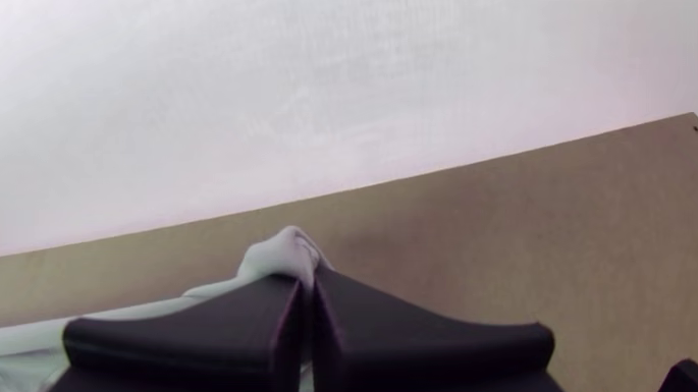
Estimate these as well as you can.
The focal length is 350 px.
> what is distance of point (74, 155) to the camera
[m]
0.20 metres
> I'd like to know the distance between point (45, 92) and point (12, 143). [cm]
7 centimetres
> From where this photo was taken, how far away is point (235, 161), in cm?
22 centimetres
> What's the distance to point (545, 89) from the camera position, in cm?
21 centimetres
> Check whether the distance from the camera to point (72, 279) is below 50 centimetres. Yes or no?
yes
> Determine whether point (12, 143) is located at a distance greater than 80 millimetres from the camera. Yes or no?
yes
